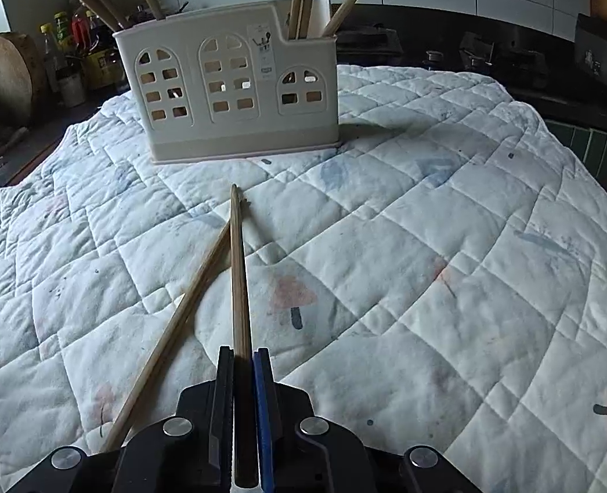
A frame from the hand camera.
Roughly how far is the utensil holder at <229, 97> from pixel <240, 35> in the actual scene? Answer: Roughly 58 millimeters
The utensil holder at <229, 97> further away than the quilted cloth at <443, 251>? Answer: Yes
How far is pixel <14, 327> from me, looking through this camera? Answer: Roughly 178 millimeters
